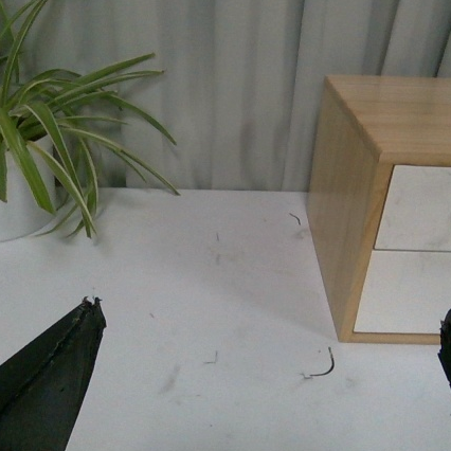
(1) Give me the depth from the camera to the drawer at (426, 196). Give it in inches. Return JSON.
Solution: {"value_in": 13.3}
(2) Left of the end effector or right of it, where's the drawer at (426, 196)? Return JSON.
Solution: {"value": "right"}
